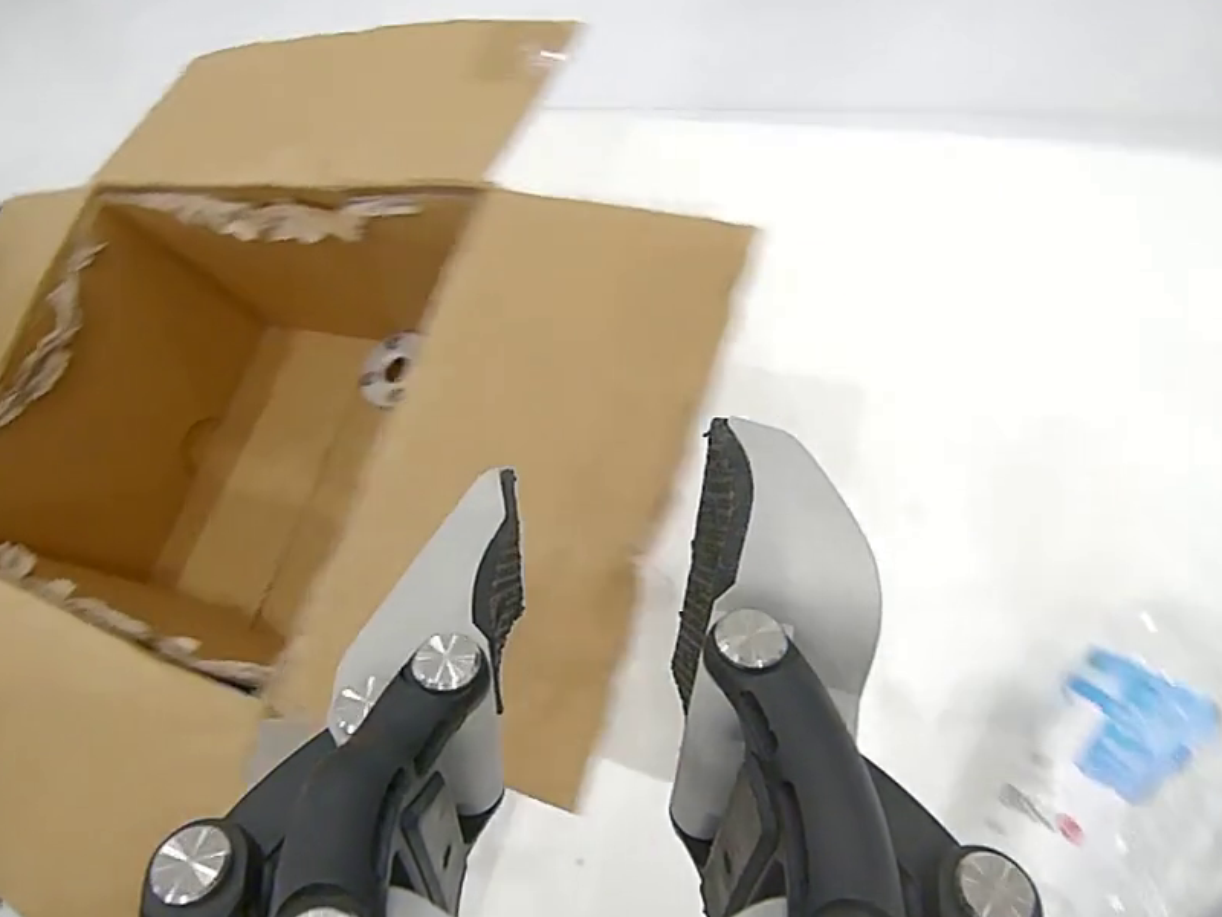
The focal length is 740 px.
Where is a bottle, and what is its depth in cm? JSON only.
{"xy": [1121, 806], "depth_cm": 25.8}
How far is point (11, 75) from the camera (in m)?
2.645
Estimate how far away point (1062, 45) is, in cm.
112.9
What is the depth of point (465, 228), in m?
0.359
